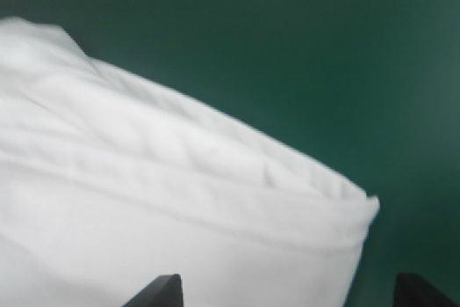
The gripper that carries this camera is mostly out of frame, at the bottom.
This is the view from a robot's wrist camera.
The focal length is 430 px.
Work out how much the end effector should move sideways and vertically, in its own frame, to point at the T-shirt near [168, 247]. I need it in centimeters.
Go 6.2 centimeters left and 3.9 centimeters down.
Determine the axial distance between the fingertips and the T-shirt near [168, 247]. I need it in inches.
4.2 inches forward.
